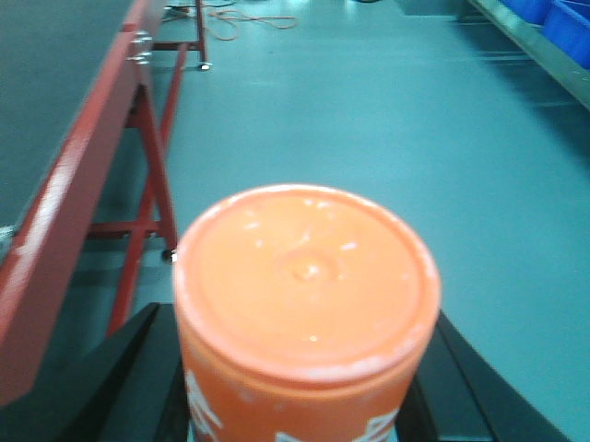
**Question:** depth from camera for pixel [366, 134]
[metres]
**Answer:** about 2.04 meters

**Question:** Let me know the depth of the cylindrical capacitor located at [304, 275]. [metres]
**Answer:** about 0.09 meters

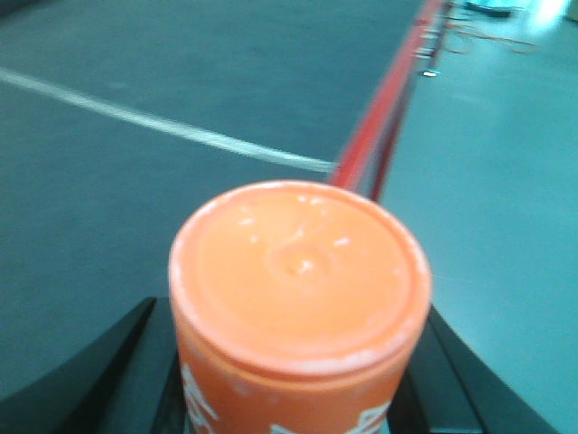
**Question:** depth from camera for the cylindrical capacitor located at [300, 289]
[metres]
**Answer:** about 0.09 meters

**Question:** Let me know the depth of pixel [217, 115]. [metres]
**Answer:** about 0.79 meters

